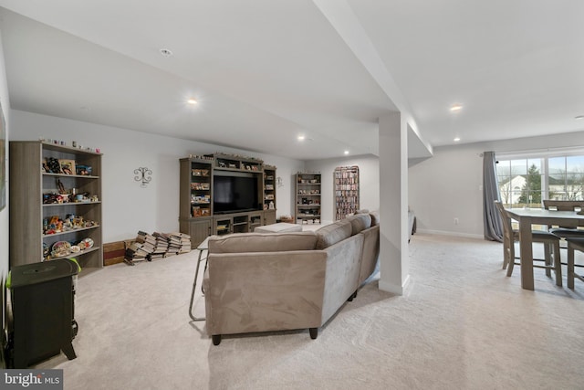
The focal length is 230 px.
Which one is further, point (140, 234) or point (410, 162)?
point (410, 162)

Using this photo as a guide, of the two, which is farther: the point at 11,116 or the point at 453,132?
the point at 453,132

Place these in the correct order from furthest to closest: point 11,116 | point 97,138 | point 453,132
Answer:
point 453,132 → point 97,138 → point 11,116

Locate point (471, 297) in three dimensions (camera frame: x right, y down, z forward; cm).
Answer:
(194, 111, 252)

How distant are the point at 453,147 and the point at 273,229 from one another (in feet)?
15.8

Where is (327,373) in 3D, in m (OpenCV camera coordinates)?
(0.23, 1.14, 1.49)

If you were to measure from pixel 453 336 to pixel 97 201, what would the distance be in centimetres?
463

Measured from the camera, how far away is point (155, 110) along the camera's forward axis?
124 inches

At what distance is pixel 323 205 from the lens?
7945mm

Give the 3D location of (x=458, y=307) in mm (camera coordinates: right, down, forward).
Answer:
(1653, 1114, 2307)

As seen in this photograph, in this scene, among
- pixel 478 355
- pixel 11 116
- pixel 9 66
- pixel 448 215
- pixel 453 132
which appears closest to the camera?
pixel 478 355

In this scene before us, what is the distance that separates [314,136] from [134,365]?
167 inches

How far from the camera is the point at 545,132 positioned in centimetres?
456

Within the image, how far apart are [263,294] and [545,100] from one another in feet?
13.5

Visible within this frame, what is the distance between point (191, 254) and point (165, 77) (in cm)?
303

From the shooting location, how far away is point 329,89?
2.05 meters

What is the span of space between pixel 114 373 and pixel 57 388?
0.87 feet

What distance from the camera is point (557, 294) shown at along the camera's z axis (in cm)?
252

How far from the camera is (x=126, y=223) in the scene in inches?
158

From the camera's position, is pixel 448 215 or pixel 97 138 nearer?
pixel 97 138

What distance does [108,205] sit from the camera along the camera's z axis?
3.81m

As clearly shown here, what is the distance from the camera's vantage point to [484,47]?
6.08 feet

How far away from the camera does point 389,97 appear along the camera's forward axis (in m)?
2.18
